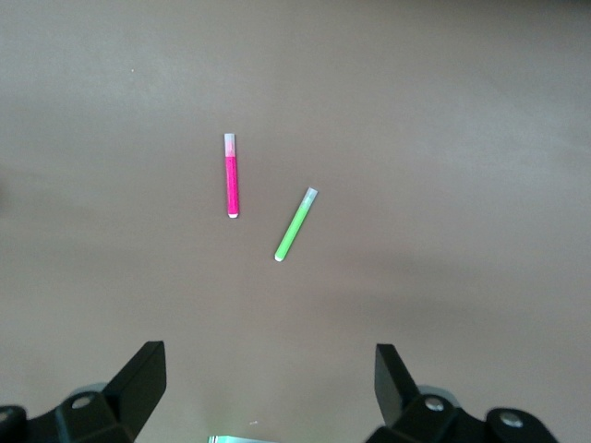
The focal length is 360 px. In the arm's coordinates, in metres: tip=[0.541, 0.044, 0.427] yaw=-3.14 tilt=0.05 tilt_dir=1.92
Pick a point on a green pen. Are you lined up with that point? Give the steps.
Green pen: at (295, 226)
Where the gripper would land: (283, 215)
Error right in the image ≈ 0.020 m
Error up in the image ≈ -0.017 m
Image right, in the arm's axes = (cos(yaw), sin(yaw)) = (cos(-3.14), sin(-3.14)) = (-1.000, -0.002)
Image up, in the arm's axes = (-sin(yaw), cos(yaw)) = (0.002, -1.000)
Move = error right × image right + error up × image up = 0.020 × (-1.000, -0.002) + (-0.017) × (0.002, -1.000) = (-0.020, 0.017) m
New position = tip + move = (0.541, 0.044) + (-0.020, 0.017) = (0.521, 0.061) m
Length of the move = √((-0.020)² + 0.017²) = 0.026 m
Lined up (within 0.02 m)? 0.026 ≥ 0.02, so no
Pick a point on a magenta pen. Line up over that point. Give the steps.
Magenta pen: at (232, 180)
Where the gripper would land: (283, 215)
Error right in the image ≈ -0.081 m
Error up in the image ≈ 0.059 m
Image right, in the arm's axes = (cos(yaw), sin(yaw)) = (cos(-3.14), sin(-3.14)) = (-1.000, -0.002)
Image up, in the arm's axes = (-sin(yaw), cos(yaw)) = (0.002, -1.000)
Move = error right × image right + error up × image up = -0.081 × (-1.000, -0.002) + 0.059 × (0.002, -1.000) = (0.081, -0.059) m
New position = tip + move = (0.541, 0.044) + (0.081, -0.059) = (0.622, -0.015) m
Length of the move = √(0.081² + (-0.059)²) = 0.100 m
Lined up to begin with (within 0.02 m)? 0.100 ≥ 0.02, so no
